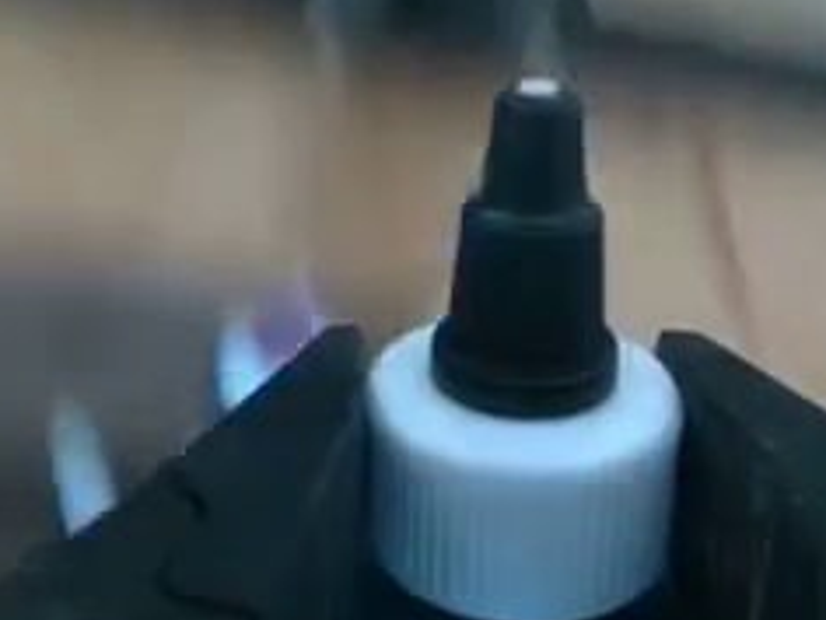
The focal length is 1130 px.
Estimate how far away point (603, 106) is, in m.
0.550
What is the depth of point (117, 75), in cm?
47.9
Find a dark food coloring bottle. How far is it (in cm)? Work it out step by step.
Location: (512, 506)
Edge pixels: (372, 456), (669, 481)
Size in the image = sqrt((669 - 372)**2 + (481 - 456)**2) = 298 px
Real size ~ 2.3 cm
Depth = focal length * real size / size in the image = 1130 * 2.3 / 298 = 8.7 cm
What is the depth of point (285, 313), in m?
0.404
